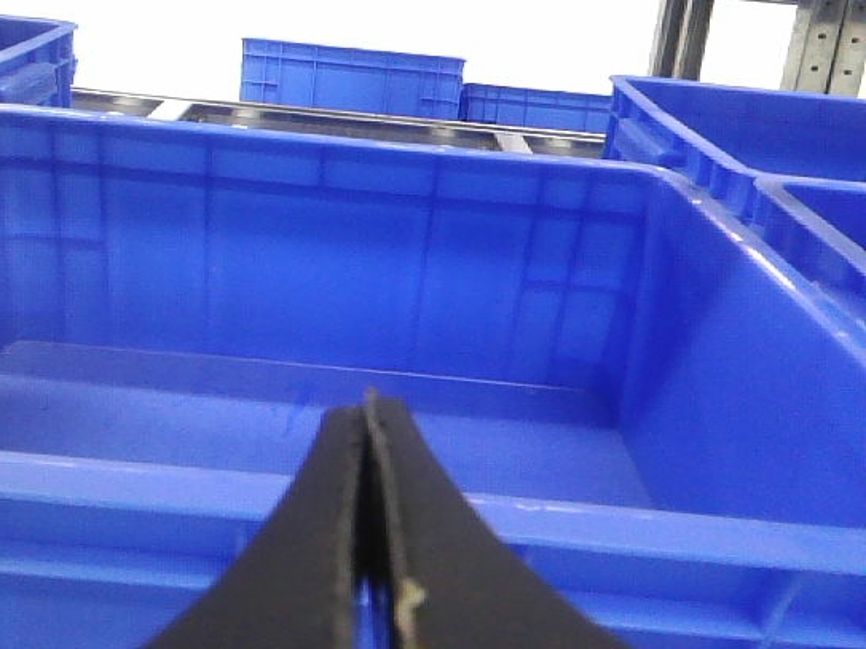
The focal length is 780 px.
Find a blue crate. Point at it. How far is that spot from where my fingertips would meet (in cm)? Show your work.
Where the fingertips would meet: pixel (371, 463), depth: about 11.7 cm
Blue crate: pixel (283, 74), depth: about 152.1 cm
Ahead = object depth - fingertip depth = 152.1 - 11.7 = 140.4 cm
Right of the fingertips: about -13.5 cm
Down from the fingertips: about -36.8 cm
Distance = sqrt(ahead^2 + right^2 + down^2) = sqrt(140.4^2 + (-13.5)^2 + (-36.8)^2) = 145.8 cm
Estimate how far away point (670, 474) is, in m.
0.421
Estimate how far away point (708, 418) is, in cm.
38.4
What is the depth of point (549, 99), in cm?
183.7
